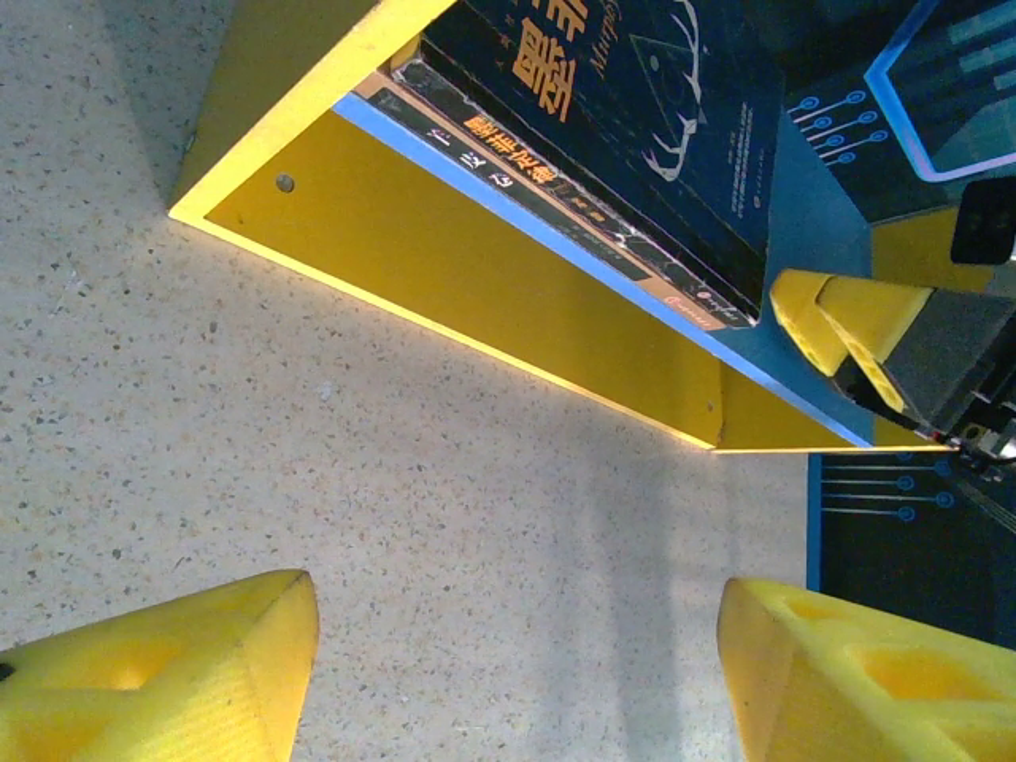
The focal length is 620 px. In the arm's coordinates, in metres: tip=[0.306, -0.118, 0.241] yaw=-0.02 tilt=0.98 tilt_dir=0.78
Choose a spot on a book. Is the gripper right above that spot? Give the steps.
Book: at (643, 102)
Going straight down, the gripper lands at: (116, 525)
Gap right in the picture: about 0.124 m
Gap up in the picture: about 0.167 m
Picture right, in the arm's axes = (cos(yaw), sin(yaw)) = (cos(-0.02), sin(-0.02)) = (1.000, -0.020)
Picture up, in the arm's axes = (-sin(yaw), cos(yaw)) = (0.020, 1.000)
Move = gap right * picture right + gap up * picture up = 0.124 * (1.000, -0.020) + 0.167 * (0.020, 1.000) = (0.127, 0.165) m
Target = tip + move = (0.306, -0.118) + (0.127, 0.165) = (0.433, 0.047) m
Distance to move = sqrt(0.127^2 + 0.165^2) = 0.208 m
Lined up (within 0.02 m)? 0.208 >= 0.02, so no
